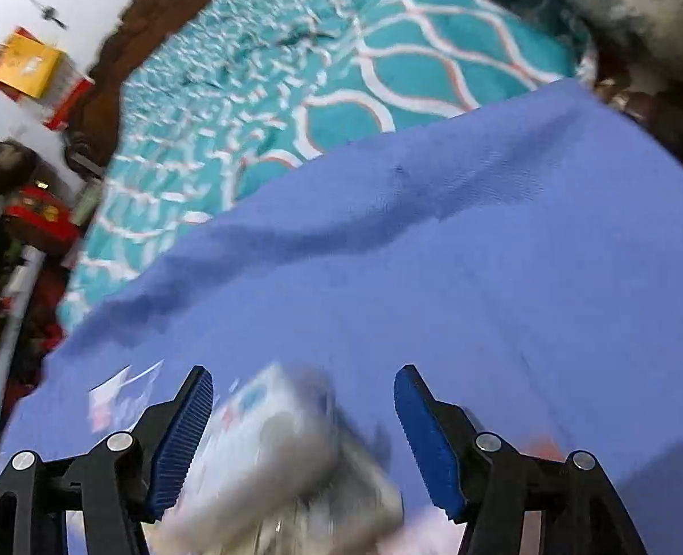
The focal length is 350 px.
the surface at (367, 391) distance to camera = 16.8 cm
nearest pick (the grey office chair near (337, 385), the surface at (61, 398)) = not visible
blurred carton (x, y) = (278, 464)
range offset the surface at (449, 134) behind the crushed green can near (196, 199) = no crushed green can in view
